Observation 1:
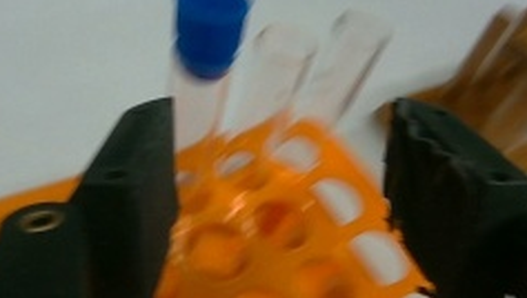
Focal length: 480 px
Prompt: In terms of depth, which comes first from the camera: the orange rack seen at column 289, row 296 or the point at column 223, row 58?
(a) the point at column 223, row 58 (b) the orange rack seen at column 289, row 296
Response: a

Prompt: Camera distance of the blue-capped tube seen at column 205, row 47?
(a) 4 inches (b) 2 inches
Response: a

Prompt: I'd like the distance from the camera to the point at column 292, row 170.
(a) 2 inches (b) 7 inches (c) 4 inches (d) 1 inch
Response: b

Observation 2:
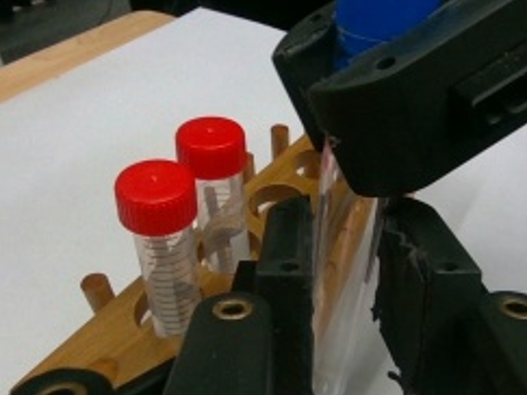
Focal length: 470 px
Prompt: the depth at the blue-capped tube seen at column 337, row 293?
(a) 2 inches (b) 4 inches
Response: b

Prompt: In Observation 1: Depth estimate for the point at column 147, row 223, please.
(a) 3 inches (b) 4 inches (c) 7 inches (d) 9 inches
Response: a

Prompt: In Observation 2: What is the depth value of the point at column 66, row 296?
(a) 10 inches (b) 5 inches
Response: a

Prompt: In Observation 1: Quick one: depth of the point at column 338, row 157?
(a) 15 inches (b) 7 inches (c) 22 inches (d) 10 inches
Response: b

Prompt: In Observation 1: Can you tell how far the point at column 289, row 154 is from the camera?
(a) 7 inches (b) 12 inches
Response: a

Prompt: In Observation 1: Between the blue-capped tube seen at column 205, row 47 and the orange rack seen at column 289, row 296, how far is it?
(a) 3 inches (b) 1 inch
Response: a

